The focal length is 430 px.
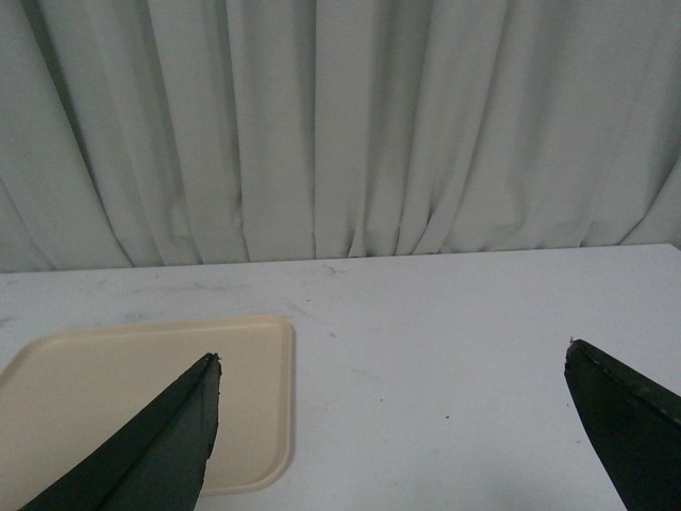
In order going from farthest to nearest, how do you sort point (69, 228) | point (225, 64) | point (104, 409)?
point (69, 228), point (225, 64), point (104, 409)

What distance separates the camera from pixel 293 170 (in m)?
0.546

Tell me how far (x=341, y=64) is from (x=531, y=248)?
409mm

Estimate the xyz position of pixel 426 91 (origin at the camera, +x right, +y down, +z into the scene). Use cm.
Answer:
(9.9, -19.8, 49.3)

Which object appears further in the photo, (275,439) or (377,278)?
(377,278)

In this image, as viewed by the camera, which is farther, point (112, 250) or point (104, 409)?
point (112, 250)

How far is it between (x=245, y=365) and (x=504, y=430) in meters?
0.268

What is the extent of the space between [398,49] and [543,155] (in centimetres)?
23.8

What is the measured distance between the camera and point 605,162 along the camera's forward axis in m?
0.565

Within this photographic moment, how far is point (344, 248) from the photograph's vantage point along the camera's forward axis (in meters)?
0.633

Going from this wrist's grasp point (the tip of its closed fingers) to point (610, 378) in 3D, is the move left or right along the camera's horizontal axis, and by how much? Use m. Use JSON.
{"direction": "right", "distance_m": 0.043}

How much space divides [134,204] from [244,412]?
34.0 centimetres

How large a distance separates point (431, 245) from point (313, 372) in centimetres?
28.9

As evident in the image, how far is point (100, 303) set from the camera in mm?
564

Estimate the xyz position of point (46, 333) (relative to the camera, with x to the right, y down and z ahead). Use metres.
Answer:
(-0.362, 0.090, 0.515)

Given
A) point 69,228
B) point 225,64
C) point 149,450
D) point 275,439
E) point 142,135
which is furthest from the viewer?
point 69,228

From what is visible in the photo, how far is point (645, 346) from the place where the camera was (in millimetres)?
475

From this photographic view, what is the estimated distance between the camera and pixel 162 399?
0.085 m

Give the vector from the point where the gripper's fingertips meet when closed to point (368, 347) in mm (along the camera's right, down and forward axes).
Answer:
(23, 76, 383)

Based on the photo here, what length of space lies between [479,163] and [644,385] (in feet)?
1.723

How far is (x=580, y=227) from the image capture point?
0.633 m

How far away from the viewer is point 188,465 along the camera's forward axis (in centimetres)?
8.7

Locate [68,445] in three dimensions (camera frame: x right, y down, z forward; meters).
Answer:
(-0.246, 0.166, 0.378)

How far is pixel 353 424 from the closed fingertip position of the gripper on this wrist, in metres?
0.322

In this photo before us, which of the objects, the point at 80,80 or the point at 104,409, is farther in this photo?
the point at 80,80

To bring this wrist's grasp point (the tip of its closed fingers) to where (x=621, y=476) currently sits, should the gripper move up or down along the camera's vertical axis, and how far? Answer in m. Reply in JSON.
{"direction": "down", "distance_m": 0.019}

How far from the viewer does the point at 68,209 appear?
570 millimetres
